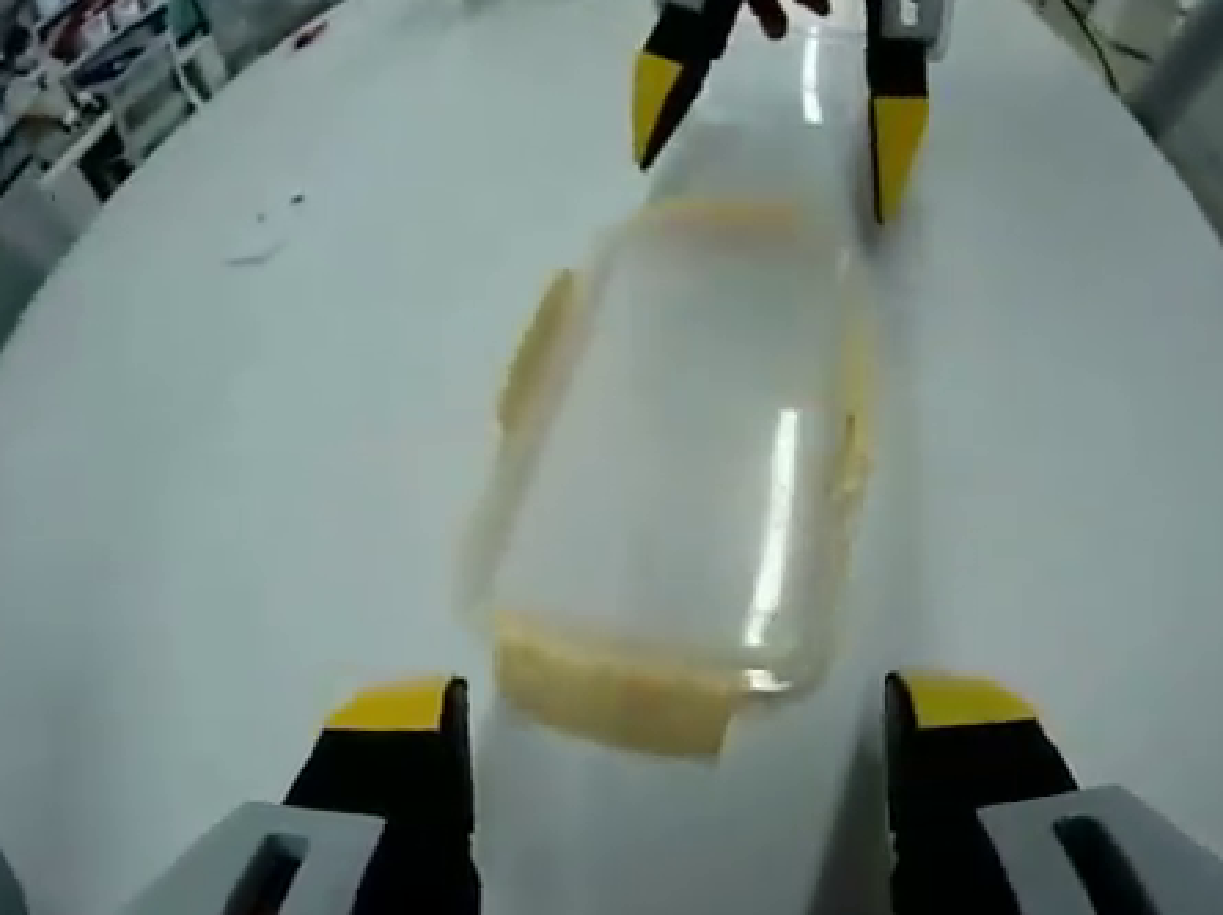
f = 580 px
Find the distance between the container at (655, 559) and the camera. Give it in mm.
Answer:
164
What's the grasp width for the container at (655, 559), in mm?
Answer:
117
